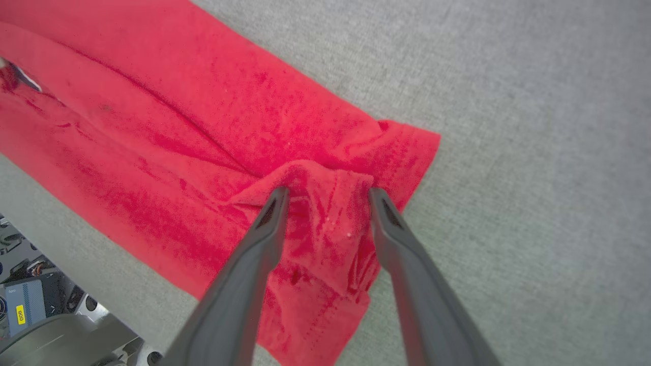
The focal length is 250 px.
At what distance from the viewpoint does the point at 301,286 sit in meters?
0.127

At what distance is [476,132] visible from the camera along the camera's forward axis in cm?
12.2

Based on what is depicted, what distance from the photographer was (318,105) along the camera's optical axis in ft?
0.418

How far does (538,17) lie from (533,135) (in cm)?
6.4

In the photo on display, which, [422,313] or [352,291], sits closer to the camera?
[422,313]

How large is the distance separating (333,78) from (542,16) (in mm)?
114

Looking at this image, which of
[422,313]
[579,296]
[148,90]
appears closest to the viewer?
[422,313]

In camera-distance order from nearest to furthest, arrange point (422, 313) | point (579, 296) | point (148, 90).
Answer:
point (422, 313) < point (579, 296) < point (148, 90)

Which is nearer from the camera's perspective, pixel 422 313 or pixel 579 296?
pixel 422 313

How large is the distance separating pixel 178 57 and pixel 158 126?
0.042 m

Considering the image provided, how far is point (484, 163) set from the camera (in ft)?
0.397

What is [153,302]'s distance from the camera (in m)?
0.149

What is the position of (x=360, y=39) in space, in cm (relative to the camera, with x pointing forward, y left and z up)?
(13.2, -2.0, 7.5)

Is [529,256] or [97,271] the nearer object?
[529,256]

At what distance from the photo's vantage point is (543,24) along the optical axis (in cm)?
12.3

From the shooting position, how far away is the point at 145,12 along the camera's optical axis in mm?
144

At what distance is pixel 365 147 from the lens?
12.1 centimetres

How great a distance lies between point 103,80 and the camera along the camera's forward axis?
0.145 metres

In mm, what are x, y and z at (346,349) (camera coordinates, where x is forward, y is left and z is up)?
(129, -12, -89)

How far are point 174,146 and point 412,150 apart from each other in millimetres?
128

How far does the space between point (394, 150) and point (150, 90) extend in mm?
145

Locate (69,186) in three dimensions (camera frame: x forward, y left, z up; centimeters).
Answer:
(14.7, 15.6, -0.4)

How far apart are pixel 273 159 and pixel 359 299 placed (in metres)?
0.084
